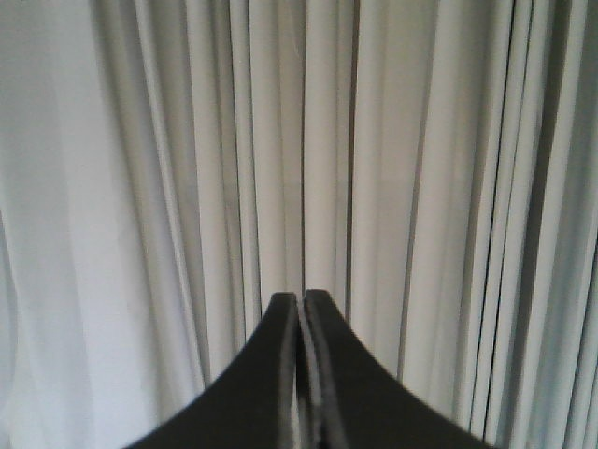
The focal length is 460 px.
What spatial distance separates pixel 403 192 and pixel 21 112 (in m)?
0.81

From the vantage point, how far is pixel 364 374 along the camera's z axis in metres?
0.07

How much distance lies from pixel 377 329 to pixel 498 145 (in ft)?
1.69

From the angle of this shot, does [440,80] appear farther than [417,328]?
No

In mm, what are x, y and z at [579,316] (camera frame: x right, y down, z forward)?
(633, 243, 1059)

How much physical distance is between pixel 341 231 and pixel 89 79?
0.61 m

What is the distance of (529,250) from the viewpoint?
1046mm

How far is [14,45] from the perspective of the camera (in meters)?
0.90

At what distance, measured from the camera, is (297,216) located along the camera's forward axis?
106.8cm

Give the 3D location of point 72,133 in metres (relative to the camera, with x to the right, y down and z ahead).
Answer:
(-0.455, -0.152, 0.935)

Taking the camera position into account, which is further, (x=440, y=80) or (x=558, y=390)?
(x=558, y=390)

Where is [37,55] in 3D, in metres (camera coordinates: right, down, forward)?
(-0.506, -0.297, 0.903)

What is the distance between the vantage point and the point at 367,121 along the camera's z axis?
37.53 inches

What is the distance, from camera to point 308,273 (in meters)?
1.08

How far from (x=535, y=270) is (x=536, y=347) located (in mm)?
191

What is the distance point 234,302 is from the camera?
1.14 meters

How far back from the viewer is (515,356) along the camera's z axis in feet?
3.68

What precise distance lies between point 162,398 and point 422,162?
2.664ft

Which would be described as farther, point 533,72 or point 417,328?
point 417,328

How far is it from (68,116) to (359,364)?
3.258ft

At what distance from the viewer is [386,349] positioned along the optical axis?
1171mm
